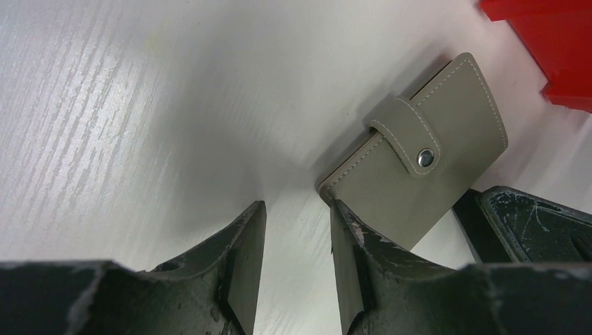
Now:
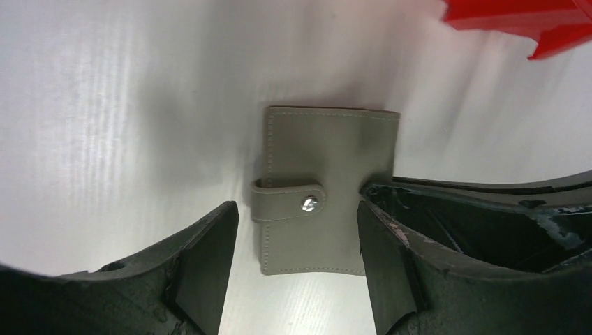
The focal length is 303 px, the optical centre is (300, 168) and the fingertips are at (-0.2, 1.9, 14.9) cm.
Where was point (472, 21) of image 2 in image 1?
[572, 99]
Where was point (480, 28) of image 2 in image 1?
[573, 105]
